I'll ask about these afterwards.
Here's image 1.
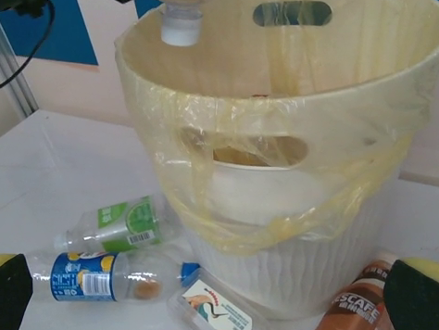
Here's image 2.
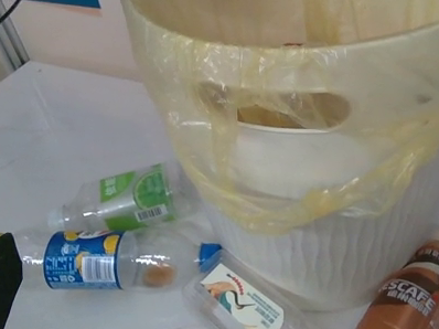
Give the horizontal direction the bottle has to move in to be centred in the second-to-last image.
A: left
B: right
B
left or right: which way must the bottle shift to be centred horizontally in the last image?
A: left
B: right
B
